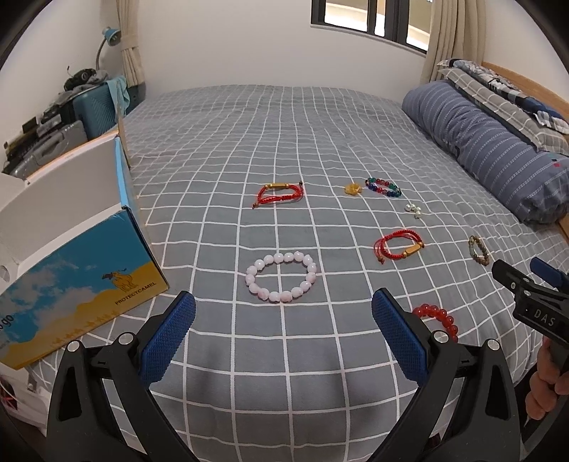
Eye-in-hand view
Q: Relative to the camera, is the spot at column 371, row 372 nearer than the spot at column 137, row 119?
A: Yes.
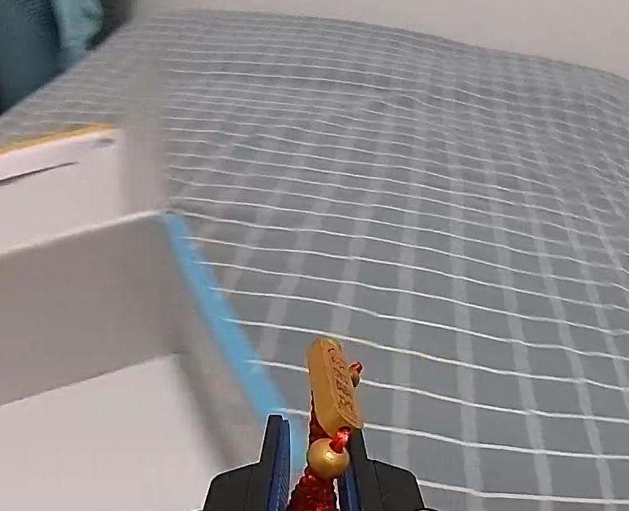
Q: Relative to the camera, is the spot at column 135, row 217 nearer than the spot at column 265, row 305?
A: Yes.
